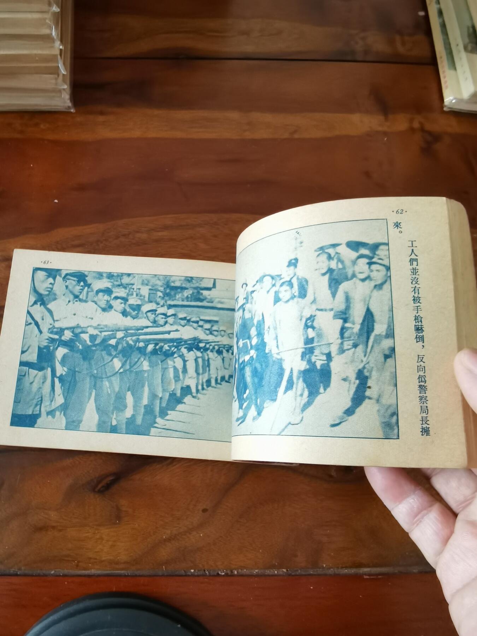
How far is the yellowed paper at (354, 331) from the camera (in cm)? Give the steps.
Endpoints: (354, 199), (354, 465)
Actual size ~ 10.9 cm
Apparent size = 465 - 199 = 266 px
Focal length ~ 500 px
Depth = focal length * actual size / apparent size = 500 * 10.9 / 266 = 20.5 cm
